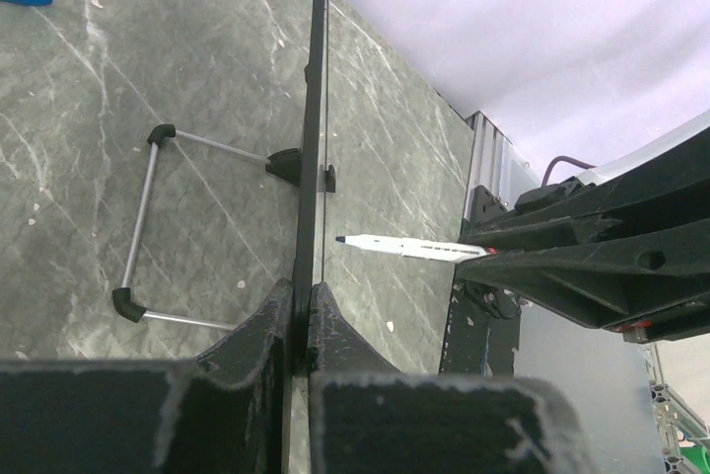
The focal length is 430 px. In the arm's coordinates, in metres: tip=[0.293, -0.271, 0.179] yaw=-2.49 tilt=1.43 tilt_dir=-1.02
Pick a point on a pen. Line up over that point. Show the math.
Pen: pixel (406, 247)
Where the gripper would land: (160, 374)
Error right in the image ≈ 0.068 m
Error up in the image ≈ 0.044 m
Image right, in the arm's axes = (cos(yaw), sin(yaw)) = (cos(-2.49), sin(-2.49)) = (-0.795, -0.606)
Image up, in the arm's axes = (-sin(yaw), cos(yaw)) = (0.606, -0.795)
Move = error right * image right + error up * image up = 0.068 * (-0.795, -0.606) + 0.044 * (0.606, -0.795) = (-0.027, -0.076) m
Target = tip + move = (0.293, -0.271) + (-0.027, -0.076) = (0.266, -0.347) m
Distance to move = sqrt((-0.027)^2 + (-0.076)^2) = 0.081 m
Lined up before the move (within 0.02 m)? 0.081 >= 0.02, so no
